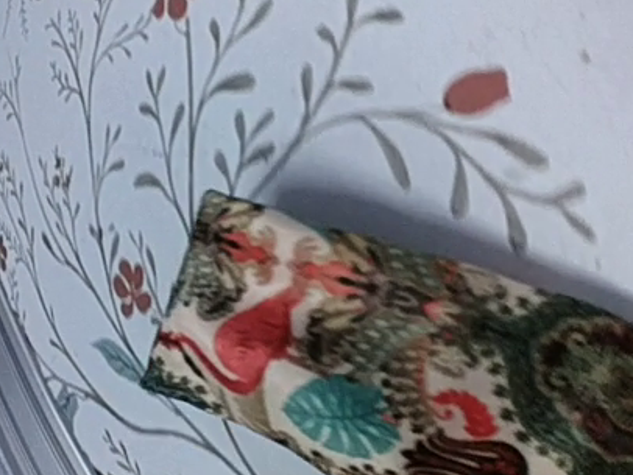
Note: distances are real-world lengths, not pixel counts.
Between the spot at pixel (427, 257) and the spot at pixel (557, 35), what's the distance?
From the spot at pixel (427, 257) to the spot at pixel (557, 35) it is 39mm.
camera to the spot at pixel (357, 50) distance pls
The depth of the spot at pixel (357, 50) is 91mm.
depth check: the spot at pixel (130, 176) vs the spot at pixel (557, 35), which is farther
Between the spot at pixel (130, 176) and the spot at pixel (557, 35), the one lying at greater depth is the spot at pixel (130, 176).
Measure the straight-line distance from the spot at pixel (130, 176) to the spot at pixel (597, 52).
As the crow flies, the spot at pixel (130, 176) to the spot at pixel (597, 52) is 109mm.
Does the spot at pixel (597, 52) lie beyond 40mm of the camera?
yes
